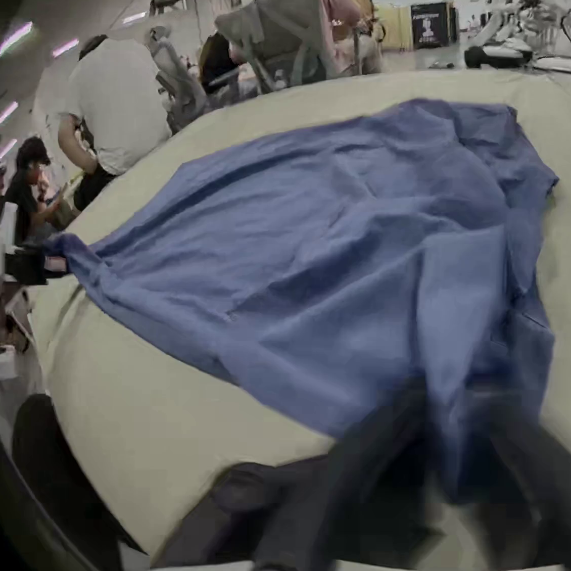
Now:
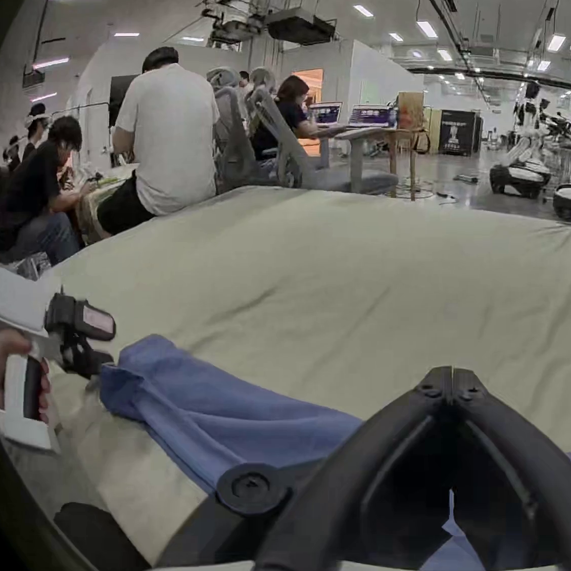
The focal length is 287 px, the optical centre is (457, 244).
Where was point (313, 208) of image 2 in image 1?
[252, 110]
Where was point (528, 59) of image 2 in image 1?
out of view
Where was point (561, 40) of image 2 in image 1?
out of view
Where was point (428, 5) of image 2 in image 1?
out of view
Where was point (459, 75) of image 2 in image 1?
out of view
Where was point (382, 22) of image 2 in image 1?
out of view
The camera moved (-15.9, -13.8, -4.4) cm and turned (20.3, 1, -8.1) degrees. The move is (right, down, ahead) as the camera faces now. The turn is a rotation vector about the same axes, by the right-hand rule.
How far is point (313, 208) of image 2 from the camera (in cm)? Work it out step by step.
Match in image 1: (252, 110)
Lens distortion: too large to triangulate
Estimated depth ≈ 90.9 cm
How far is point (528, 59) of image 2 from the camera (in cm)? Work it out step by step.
Match in image 1: out of view, so can't triangulate
Estimated depth ≈ 669.3 cm
